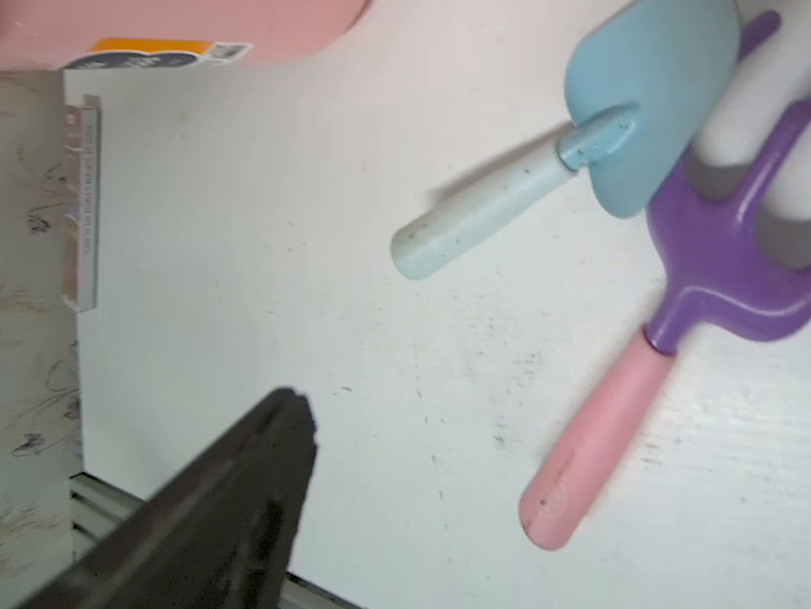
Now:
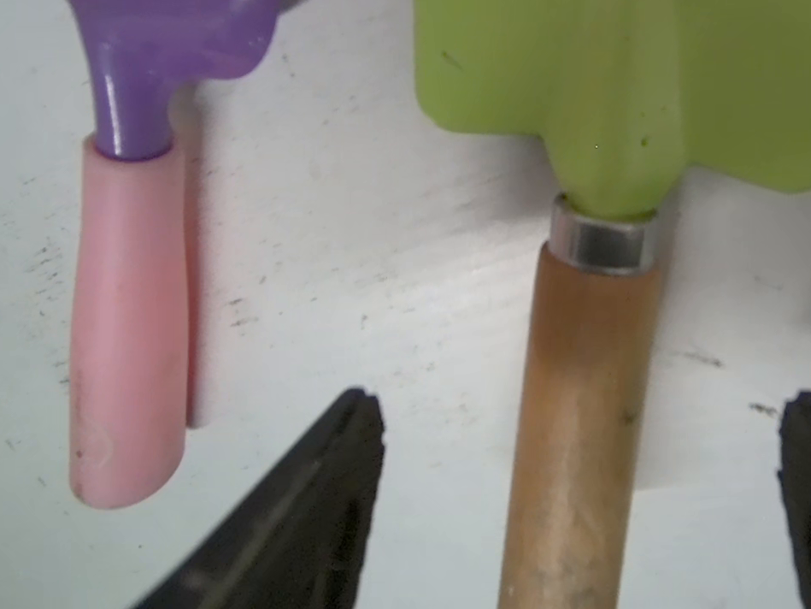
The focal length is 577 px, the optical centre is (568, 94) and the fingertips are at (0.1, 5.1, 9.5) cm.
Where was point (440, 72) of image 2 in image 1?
out of view
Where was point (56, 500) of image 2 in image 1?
[445, 513]
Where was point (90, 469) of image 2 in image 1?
[544, 515]
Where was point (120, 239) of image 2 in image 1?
[632, 389]
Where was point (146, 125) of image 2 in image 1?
[676, 336]
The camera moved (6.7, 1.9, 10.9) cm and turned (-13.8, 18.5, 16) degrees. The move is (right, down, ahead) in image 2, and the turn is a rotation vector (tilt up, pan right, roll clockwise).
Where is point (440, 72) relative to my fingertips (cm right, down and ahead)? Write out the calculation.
In image 1: out of view, so can't triangulate
Estimated depth ~ 10.2 cm
Right of the camera = (x - centre x) * depth / focal length = (440 - 568) * 10.2 / 577 = -2.3 cm
Down from the camera = (y - centre y) * depth / focal length = (72 - 94) * 10.2 / 577 = -0.4 cm
Offset = (right, down, depth) - fingertips = (-2.3, -0.4, 10.2) - (0.1, 5.1, 9.5) = (-2.4, -5.5, 0.7) cm
Between the fingers? no
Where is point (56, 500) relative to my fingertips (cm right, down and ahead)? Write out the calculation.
In image 1: (445, 513)
Lens distortion: small
Corrected for the turn = (445, 513) rotated by (13.8, -18.5, -16) degrees = (367, 396)
Disparity in x = 367 - 56 = 311 px
Pixels from centre = 367 - 568 = -201 px
Depth = (focal length * move right - pixels from centre * move ahead) / disparity = (577 * 6.7 - (-201) * 10.9) / 311 = (3865.9 - (-2190.9)) / 311 = 6056.8 / 311 = 19.5 cm
Right of the camera ~ -17.4 cm
Down from the camera ~ 12.9 cm
Offset = (right, down, depth) - fingertips = (-17.4, 12.9, 19.5) - (0.1, 5.1, 9.5) = (-17.5, 7.8, 10.0) cm
Between the fingers? no
